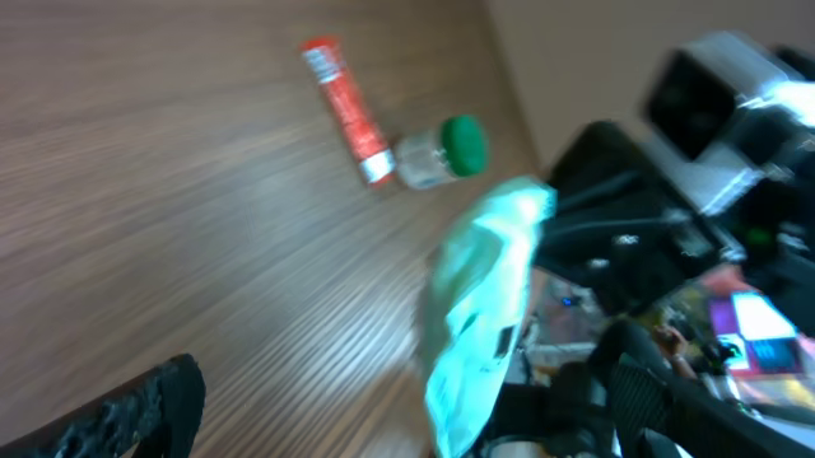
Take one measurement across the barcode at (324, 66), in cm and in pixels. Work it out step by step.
Real size ≈ 3.2 cm
Edges: (314, 49), (332, 80)
Apparent size = sqrt((332 - 314)^2 + (80 - 49)^2) = 36 px
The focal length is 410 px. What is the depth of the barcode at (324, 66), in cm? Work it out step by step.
Distance from the camera = focal length * real size / apparent size = 410 * 3.2 / 36 = 36.4 cm
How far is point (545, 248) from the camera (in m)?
0.209
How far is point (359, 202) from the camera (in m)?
0.406
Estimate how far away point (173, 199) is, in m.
0.267
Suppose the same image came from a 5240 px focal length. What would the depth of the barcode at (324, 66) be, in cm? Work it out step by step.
Distance from the camera = focal length * real size / apparent size = 5240 * 3.2 / 36 = 465.8 cm
